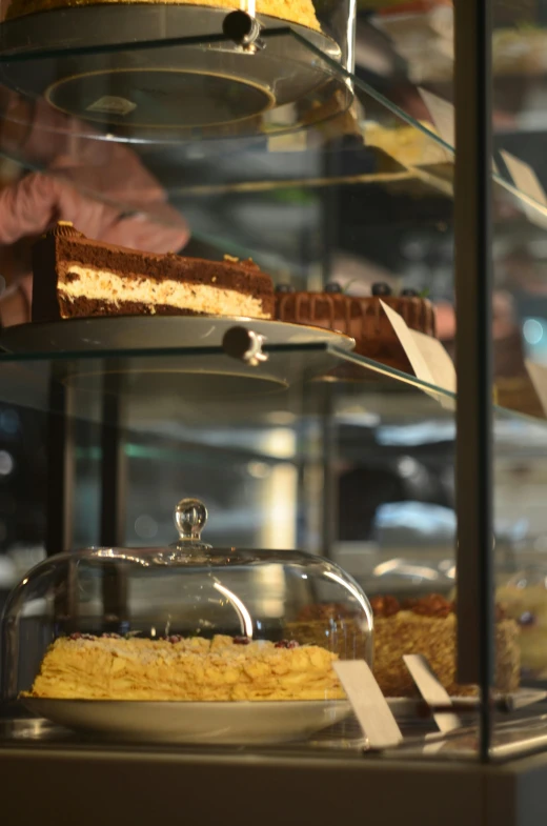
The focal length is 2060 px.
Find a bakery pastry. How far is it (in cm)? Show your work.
Location: (184, 668)
Endpoints: (42, 668), (332, 671)
Apparent span = √((332 − 42)² + (671 − 668)²) = 290 px
Physical span ≈ 22.9 cm
Distance = focal length × physical span ÷ apparent span = 2060 × 22.9 ÷ 290 = 162.7 cm
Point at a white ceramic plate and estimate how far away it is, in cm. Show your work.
Location: (195, 720)
Endpoints: (27, 707), (340, 720)
Apparent span = √((340 − 27)² + (720 − 707)²) = 313 px
Physical span ≈ 24.2 cm
Distance = focal length × physical span ÷ apparent span = 2060 × 24.2 ÷ 313 = 159.3 cm
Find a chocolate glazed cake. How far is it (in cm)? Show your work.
Location: (140, 281)
Endpoints: (35, 273), (272, 294)
Apparent span = √((272 − 35)² + (294 − 273)²) = 238 px
Physical span ≈ 20.1 cm
Distance = focal length × physical span ÷ apparent span = 2060 × 20.1 ÷ 238 = 174.0 cm
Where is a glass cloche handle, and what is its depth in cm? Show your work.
Location: (190, 523)
Endpoints: (189, 499), (191, 546)
Apparent span = √((191 − 189)² + (546 − 499)²) = 47 px
Physical span ≈ 4.0 cm
Distance = focal length × physical span ÷ apparent span = 2060 × 4.0 ÷ 47 = 175.3 cm
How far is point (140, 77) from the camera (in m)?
1.699
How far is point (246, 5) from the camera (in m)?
1.648
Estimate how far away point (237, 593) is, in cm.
167.5
